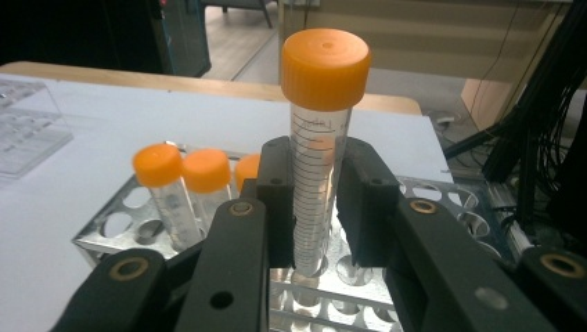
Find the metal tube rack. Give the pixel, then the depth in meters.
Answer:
(130,228), 0.175 meters

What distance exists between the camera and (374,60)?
149.1cm

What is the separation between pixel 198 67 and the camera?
1.972 m

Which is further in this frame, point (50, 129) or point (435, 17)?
point (435, 17)

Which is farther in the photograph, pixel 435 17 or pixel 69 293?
pixel 435 17

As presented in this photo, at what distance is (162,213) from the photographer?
0.498 ft

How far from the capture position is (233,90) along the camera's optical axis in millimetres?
530

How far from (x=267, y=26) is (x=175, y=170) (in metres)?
3.552

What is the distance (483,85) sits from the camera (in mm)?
1587

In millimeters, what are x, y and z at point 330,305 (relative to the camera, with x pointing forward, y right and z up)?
(158, 19, -73)

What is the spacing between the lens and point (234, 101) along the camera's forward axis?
455 millimetres

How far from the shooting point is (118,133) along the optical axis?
38.3 cm

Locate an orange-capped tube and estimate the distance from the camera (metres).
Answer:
[319,145], 0.083 metres

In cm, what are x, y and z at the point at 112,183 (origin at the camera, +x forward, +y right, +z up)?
(31.2, -18.8, -1.8)

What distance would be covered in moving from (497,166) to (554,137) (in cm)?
21.9

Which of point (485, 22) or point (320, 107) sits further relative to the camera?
point (485, 22)

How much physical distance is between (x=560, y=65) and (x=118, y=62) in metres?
1.760

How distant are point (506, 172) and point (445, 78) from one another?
1.207m

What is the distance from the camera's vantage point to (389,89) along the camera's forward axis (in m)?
2.094
